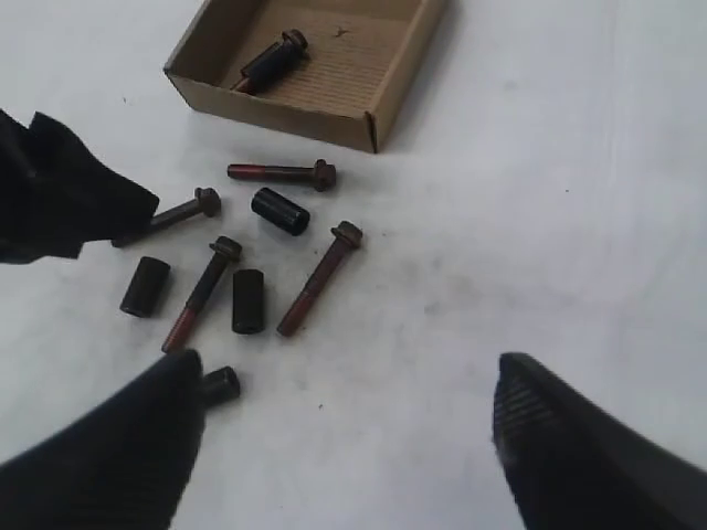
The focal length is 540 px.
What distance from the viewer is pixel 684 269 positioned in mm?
281

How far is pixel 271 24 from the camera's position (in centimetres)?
41.2

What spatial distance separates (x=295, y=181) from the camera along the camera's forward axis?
34.2cm

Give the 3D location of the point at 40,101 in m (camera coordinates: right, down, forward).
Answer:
(-0.243, -0.108, 0.422)

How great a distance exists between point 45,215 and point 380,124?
0.192 meters

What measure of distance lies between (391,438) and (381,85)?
194 mm

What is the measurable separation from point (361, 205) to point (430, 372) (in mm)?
109

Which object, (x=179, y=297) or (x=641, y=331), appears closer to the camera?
(x=641, y=331)

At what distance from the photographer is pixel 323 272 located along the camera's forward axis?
30.6 cm

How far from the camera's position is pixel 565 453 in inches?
3.51

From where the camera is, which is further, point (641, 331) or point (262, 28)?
point (262, 28)

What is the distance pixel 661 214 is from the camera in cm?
29.7

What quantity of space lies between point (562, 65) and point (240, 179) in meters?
0.222

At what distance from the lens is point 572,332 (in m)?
0.277

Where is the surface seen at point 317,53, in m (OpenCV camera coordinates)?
(-0.027, -0.134, 0.391)

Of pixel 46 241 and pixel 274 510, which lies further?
pixel 274 510

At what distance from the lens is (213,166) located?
36.5 centimetres
